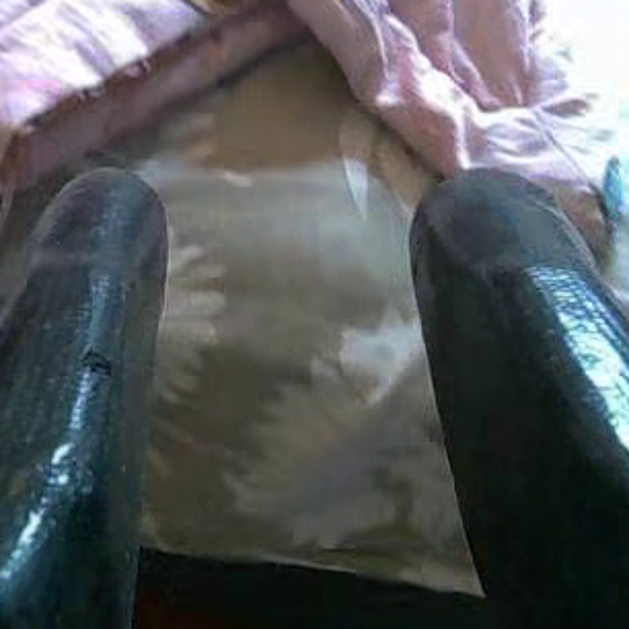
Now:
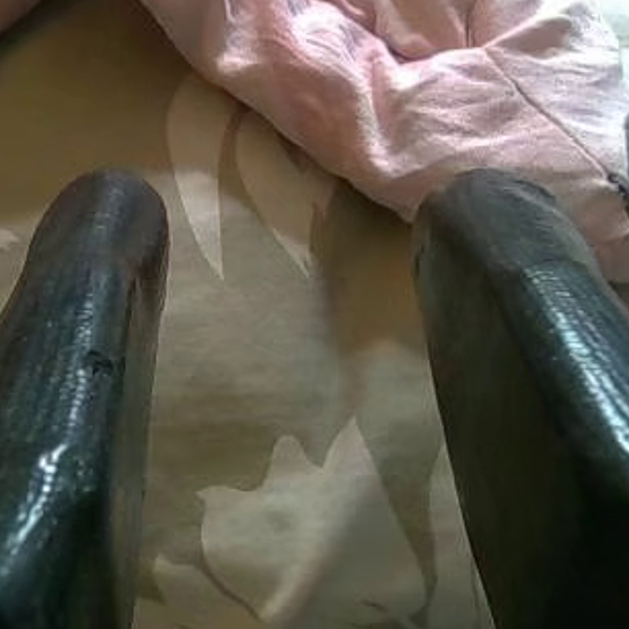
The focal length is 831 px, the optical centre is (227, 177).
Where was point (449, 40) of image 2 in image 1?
[512, 102]
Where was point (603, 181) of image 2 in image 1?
[588, 189]
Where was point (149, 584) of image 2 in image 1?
[304, 376]
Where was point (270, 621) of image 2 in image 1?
[372, 406]
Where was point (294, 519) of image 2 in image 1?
[393, 351]
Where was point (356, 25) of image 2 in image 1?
[458, 88]
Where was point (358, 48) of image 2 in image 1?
[458, 101]
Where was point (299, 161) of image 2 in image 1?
[415, 161]
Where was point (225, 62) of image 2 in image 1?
[380, 99]
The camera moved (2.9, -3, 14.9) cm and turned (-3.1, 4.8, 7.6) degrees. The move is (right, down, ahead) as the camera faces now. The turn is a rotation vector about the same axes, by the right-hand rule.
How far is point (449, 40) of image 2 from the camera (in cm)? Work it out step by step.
In image 1: (512, 102)
Lens distortion: small
Without the rotation = (512, 102) rotated by (3.1, -4.8, -7.6) degrees = (423, 27)
Shift in x = 423 - 449 = -26 px
Pixels from centre = 423 - 227 = 196 px
Depth = (focal length * move right - pixels from centre * move ahead) / shift = (831 * 2.9 - 196 * 14.9) / (-26) = (2409.9 - 2920.4) / (-26) = -510.5 / (-26) = 19.6 cm
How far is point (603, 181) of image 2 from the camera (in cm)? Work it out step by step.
In image 1: (588, 189)
Lens distortion: small
Without the rotation = (588, 189) rotated by (3.1, -4.8, -7.6) degrees = (504, 103)
Shift in x = 504 - 603 = -99 px
Pixels from centre = 504 - 227 = 277 px
Depth = (focal length * move right - pixels from centre * move ahead) / shift = (831 * 2.9 - 277 * 14.9) / (-99) = (2409.9 - 4127.3) / (-99) = -1717.4 / (-99) = 17.3 cm
